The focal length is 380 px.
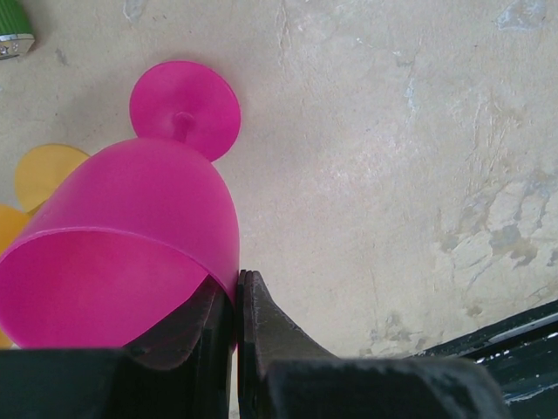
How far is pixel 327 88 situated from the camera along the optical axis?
0.259 m

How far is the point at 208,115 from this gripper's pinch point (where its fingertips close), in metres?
0.140

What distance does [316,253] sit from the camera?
1.029ft

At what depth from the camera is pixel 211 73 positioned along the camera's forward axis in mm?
241

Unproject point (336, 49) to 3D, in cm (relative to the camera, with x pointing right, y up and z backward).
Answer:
(3.7, 10.5, -24.9)

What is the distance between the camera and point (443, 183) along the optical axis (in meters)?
0.293

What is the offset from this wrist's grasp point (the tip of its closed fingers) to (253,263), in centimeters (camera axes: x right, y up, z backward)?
(-0.6, -1.9, -16.7)

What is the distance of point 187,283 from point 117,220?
2.22 inches

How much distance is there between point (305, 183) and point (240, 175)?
0.164 feet

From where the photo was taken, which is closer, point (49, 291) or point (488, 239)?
point (49, 291)

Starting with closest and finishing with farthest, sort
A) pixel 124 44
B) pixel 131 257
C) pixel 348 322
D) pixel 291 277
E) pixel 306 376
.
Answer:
pixel 306 376, pixel 131 257, pixel 124 44, pixel 291 277, pixel 348 322

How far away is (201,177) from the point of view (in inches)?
5.66

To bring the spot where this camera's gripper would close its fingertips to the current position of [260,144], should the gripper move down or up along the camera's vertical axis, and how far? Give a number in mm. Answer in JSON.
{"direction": "up", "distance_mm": 73}

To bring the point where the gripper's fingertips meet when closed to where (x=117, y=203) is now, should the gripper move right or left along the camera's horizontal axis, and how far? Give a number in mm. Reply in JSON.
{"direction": "left", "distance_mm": 33}

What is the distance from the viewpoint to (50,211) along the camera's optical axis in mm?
111

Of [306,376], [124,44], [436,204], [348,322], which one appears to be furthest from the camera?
[348,322]

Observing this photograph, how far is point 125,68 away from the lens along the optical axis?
24.5 cm

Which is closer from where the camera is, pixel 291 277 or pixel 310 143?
pixel 310 143

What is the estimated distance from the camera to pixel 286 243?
308 millimetres

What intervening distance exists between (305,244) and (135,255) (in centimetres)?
17.5

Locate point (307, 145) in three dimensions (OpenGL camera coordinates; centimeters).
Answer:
(2.0, 4.6, -27.5)

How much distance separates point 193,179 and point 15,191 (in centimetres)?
21.7

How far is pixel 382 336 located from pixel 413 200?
13.9cm

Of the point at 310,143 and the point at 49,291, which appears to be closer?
the point at 49,291

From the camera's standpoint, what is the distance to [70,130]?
25.9 cm

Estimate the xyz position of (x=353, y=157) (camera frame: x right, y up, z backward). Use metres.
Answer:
(0.055, 0.038, -0.281)

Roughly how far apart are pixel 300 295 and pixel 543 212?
8.16 inches
